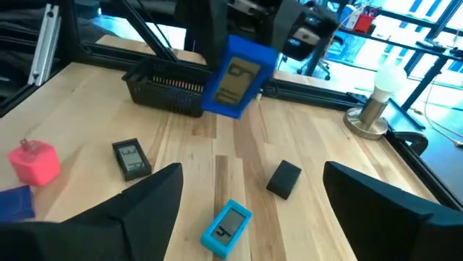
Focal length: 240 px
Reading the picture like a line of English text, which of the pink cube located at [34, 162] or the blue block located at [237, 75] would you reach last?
the blue block
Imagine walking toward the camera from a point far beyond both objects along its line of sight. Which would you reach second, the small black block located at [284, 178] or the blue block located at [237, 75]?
the blue block
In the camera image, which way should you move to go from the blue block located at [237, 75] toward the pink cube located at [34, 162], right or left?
left
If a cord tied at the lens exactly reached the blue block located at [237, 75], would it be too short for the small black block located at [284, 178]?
yes
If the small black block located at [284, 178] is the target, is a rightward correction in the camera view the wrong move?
no
